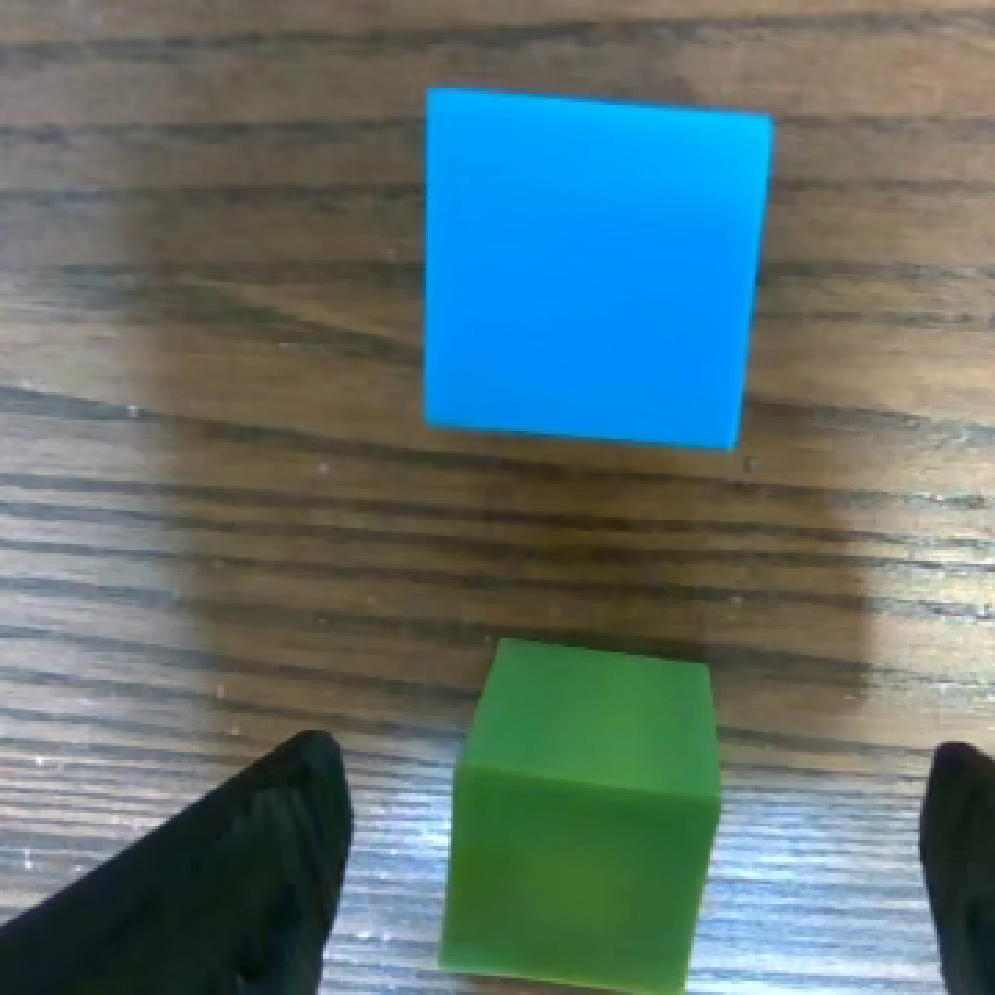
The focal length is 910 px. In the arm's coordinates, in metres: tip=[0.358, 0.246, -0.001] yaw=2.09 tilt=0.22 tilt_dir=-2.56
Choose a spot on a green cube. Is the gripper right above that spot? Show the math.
Green cube: pixel (587, 825)
Where the gripper would land: (631, 785)
Offset right in the image ≈ -0.003 m
Offset up in the image ≈ 0.002 m
Image right, in the arm's axes = (cos(yaw), sin(yaw)) = (cos(2.09), sin(2.09)) = (-0.496, 0.868)
Image up, in the arm's axes = (-sin(yaw), cos(yaw)) = (-0.868, -0.496)
Move = offset right × image right + offset up × image up = -0.003 × (-0.496, 0.868) + 0.002 × (-0.868, -0.496) = (0.000, -0.004) m
Goal = tip + move = (0.358, 0.246) + (0.000, -0.004) = (0.358, 0.242) m
Distance to move = √(0.000² + (-0.004)²) = 0.004 m
Lined up (within 0.02 m)? 0.004 < 0.02, so yes
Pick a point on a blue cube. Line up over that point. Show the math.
Blue cube: pixel (590, 269)
Where the gripper would land: (631, 785)
Offset right in the image ≈ -0.004 m
Offset up in the image ≈ 0.054 m
Image right, in the arm's axes = (cos(yaw), sin(yaw)) = (cos(2.09), sin(2.09)) = (-0.496, 0.868)
Image up, in the arm's axes = (-sin(yaw), cos(yaw)) = (-0.868, -0.496)
Move = offset right × image right + offset up × image up = -0.004 × (-0.496, 0.868) + 0.054 × (-0.868, -0.496) = (-0.045, -0.030) m
Goal = tip + move = (0.358, 0.246) + (-0.045, -0.030) = (0.313, 0.216) m
Distance to move = √((-0.045)² + (-0.030)²) = 0.054 m
Lined up before moving (within 0.02 m)? 0.054 ≥ 0.02, so no
